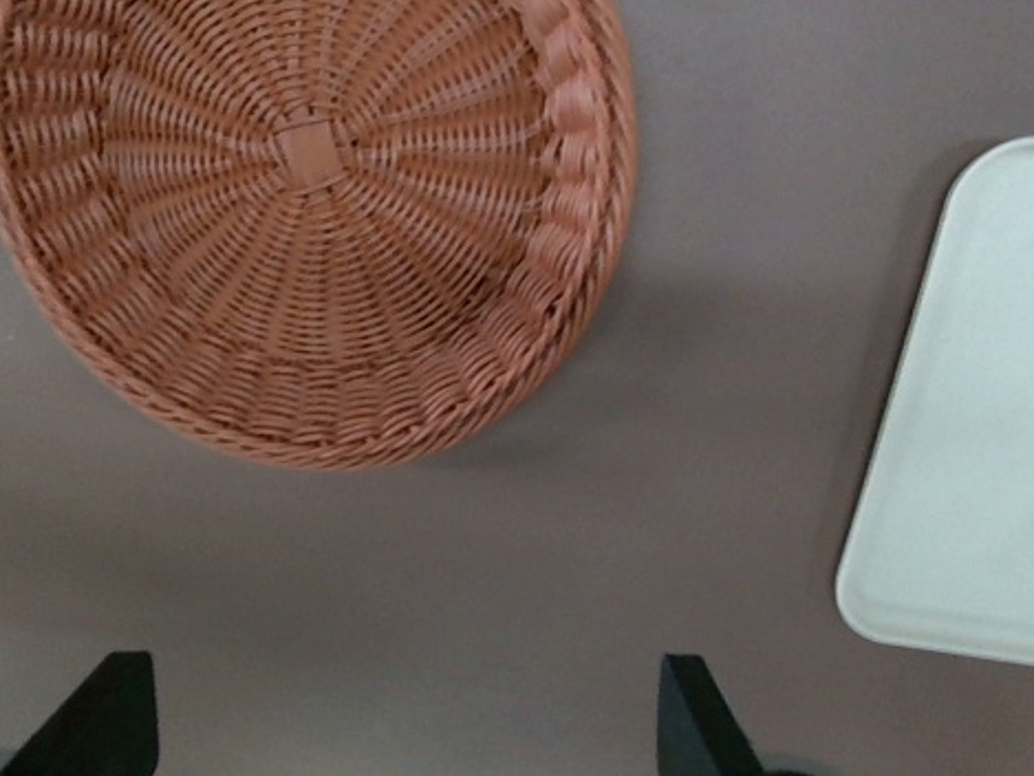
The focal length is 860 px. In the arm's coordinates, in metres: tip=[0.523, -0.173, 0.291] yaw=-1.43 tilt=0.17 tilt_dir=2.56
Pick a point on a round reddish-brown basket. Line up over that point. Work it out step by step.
Round reddish-brown basket: at (307, 93)
Going straight down, the gripper lands at: (507, 351)
Gap right in the picture ≈ -0.098 m
Gap up in the picture ≈ 0.117 m
Picture right, in the arm's axes = (cos(yaw), sin(yaw)) = (cos(-1.43), sin(-1.43)) = (0.140, -0.990)
Picture up, in the arm's axes = (-sin(yaw), cos(yaw)) = (0.990, 0.140)
Move = gap right · picture right + gap up · picture up = -0.098 · (0.140, -0.990) + 0.117 · (0.990, 0.140) = (0.102, 0.113) m
Goal = tip + move = (0.523, -0.173) + (0.102, 0.113) = (0.625, -0.060) m
Distance to move = √(0.102² + 0.113²) = 0.152 m
Lined up to begin with (within 0.02 m)? 0.152 ≥ 0.02, so no
